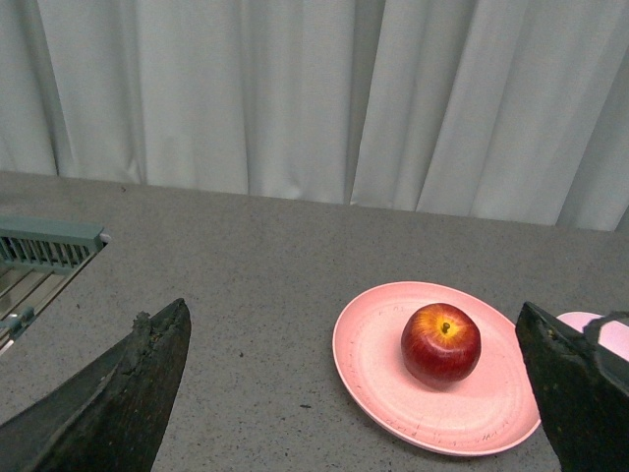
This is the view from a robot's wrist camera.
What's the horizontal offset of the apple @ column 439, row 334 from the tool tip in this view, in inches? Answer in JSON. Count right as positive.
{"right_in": 4.5}
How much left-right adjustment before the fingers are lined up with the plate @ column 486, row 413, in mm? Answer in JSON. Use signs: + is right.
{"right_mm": 164}
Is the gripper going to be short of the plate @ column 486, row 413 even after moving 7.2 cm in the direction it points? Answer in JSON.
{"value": true}
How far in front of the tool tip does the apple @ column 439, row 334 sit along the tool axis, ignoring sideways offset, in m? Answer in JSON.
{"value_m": 0.209}
